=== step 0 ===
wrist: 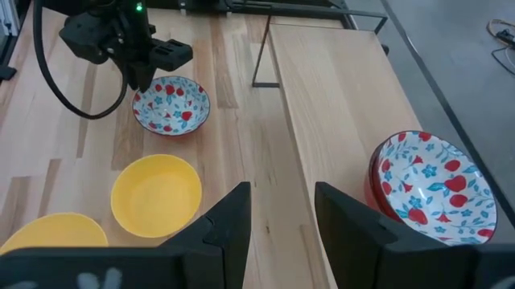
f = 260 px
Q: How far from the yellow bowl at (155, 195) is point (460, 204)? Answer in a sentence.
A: Point (460, 204) and the yellow bowl at (155, 195) sit about 38.7 cm from each other.
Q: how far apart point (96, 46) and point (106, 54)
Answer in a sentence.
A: Point (96, 46) and point (106, 54) are 1.7 cm apart.
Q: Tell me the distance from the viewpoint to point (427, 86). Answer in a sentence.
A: Looking through the camera, point (427, 86) is about 195.2 cm away.
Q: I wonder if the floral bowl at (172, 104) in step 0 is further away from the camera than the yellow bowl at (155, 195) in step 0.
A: yes
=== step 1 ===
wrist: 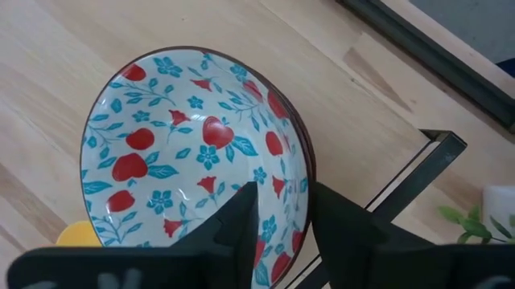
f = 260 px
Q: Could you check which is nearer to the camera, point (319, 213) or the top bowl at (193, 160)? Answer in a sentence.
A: Of point (319, 213) and the top bowl at (193, 160), the lower depth value goes to point (319, 213).
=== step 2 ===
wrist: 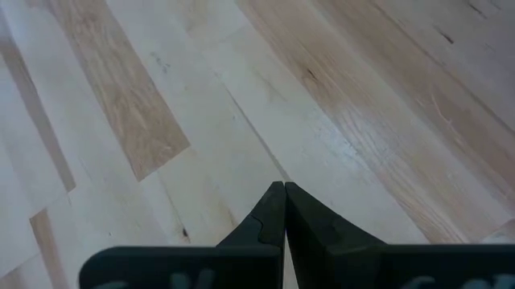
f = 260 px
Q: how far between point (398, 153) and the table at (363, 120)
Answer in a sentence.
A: The distance separating point (398, 153) and the table at (363, 120) is roughly 2.9 cm.
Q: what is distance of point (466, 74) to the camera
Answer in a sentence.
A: The camera depth at point (466, 74) is 16.3 cm.
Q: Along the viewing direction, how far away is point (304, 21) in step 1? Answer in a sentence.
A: The estimated depth of point (304, 21) in step 1 from the camera is 31.7 cm.
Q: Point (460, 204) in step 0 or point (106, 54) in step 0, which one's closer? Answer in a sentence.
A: Looking at point (106, 54) in step 0 and point (460, 204) in step 0, the camera sits closer to point (460, 204) in step 0.
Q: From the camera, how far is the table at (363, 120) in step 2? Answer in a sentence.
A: The camera depth at the table at (363, 120) in step 2 is 16.7 cm.
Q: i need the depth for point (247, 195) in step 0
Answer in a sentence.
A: Measured from the camera, point (247, 195) in step 0 is 9.0 cm away.
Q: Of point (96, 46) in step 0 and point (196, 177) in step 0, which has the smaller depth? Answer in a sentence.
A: The nearer to the camera, of point (96, 46) in step 0 and point (196, 177) in step 0, is point (96, 46) in step 0.
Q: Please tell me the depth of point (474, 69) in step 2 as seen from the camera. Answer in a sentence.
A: Seen from the camera, point (474, 69) in step 2 lies at a depth of 16.2 cm.
